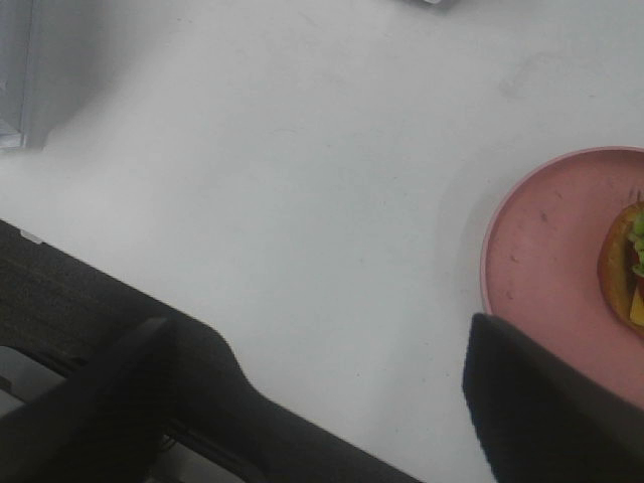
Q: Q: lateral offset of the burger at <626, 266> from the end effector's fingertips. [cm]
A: Estimate: 20.7 cm right.
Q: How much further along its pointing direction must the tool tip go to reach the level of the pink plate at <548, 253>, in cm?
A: 23.2 cm more.
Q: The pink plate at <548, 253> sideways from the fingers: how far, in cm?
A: Maybe 17.0 cm right.
